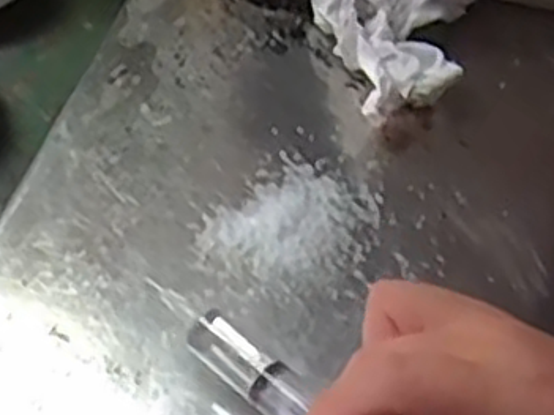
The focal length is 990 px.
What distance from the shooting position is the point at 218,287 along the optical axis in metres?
0.392

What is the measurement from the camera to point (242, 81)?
46.8cm

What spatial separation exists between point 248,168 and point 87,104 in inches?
3.24

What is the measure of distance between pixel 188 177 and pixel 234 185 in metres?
0.020

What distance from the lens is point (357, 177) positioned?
43.4cm

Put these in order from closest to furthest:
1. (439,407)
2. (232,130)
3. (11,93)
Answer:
(439,407), (232,130), (11,93)

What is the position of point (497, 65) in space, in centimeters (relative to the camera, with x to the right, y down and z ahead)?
(11.0, -7.1, 48.3)

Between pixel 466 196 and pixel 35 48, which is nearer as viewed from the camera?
pixel 466 196

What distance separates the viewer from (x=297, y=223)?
0.415 metres

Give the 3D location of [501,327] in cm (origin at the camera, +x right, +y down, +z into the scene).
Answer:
(7.5, 4.0, 33.0)

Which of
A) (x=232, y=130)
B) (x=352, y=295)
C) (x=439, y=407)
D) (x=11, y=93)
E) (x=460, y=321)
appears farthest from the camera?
(x=11, y=93)

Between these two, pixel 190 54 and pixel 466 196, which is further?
pixel 190 54

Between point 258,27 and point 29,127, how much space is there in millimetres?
122

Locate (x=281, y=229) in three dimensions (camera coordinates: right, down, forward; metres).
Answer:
(0.002, 0.009, 0.412)

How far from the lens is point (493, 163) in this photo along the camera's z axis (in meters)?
0.442

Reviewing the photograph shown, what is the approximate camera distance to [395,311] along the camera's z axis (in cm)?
33.8

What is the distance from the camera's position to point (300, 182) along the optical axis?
43.1 cm

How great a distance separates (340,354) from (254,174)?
0.309 ft

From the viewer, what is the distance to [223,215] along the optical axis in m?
0.417

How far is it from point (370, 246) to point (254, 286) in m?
0.052

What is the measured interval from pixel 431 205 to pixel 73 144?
0.524 feet

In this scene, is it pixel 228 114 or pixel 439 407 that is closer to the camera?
pixel 439 407

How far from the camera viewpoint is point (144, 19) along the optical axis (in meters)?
0.489
